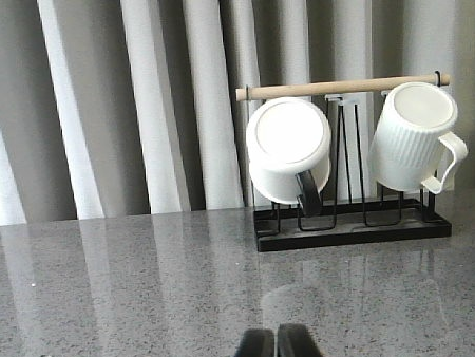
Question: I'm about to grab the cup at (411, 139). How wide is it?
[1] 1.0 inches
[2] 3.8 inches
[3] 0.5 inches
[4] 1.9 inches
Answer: [2] 3.8 inches

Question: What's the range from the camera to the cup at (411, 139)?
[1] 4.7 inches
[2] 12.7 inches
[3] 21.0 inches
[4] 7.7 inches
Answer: [3] 21.0 inches

